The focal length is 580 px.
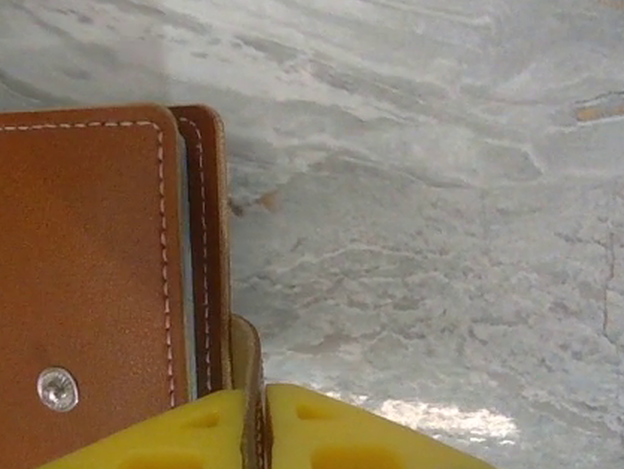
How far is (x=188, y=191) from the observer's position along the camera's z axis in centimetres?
10.2

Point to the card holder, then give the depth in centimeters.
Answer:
[33, 286], 10.5 centimeters

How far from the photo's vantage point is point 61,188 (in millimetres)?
99

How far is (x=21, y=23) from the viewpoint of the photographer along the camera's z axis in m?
0.125

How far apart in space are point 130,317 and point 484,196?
2.99 inches

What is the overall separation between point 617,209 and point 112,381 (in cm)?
10.6

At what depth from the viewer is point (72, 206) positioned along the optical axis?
0.326 ft

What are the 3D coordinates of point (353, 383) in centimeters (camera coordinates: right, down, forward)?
(0.9, 3.3, 13.6)

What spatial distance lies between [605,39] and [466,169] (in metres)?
0.037

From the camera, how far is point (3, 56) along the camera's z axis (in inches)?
4.96

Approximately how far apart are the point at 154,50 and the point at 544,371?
0.361 ft

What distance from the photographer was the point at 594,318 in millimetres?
130

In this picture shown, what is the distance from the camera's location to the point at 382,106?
12.4cm

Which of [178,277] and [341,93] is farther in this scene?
[341,93]

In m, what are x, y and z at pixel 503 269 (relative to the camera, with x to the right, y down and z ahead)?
(0.040, 0.007, 0.129)

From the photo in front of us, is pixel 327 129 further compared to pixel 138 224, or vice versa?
pixel 327 129

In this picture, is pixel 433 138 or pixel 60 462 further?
pixel 433 138

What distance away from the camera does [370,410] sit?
5.38 inches
